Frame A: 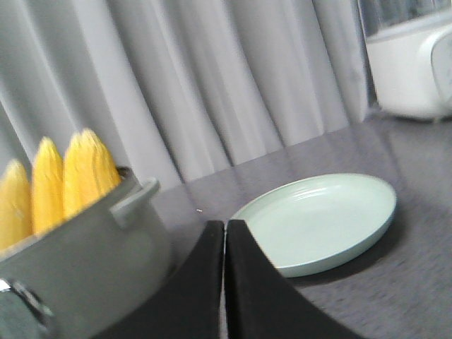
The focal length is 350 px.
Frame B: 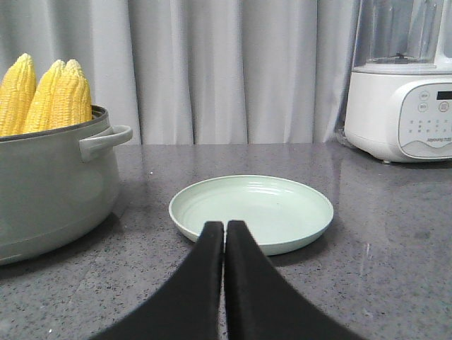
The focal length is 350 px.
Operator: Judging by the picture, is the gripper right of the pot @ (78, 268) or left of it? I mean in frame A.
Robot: Right.
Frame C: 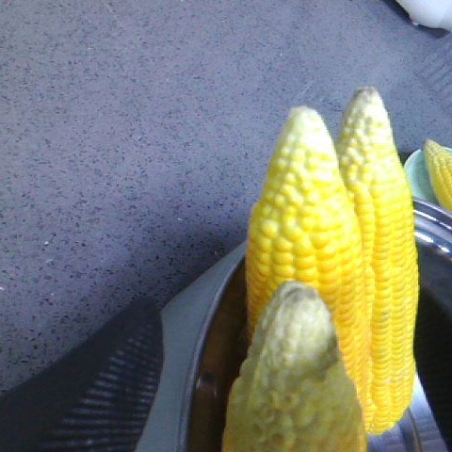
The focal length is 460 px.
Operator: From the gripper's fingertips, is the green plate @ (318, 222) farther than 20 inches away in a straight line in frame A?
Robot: No.
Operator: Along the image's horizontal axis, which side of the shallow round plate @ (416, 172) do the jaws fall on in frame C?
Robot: Left.
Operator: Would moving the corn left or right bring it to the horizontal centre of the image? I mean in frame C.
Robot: Left.
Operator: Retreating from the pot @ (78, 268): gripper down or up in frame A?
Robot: Up.
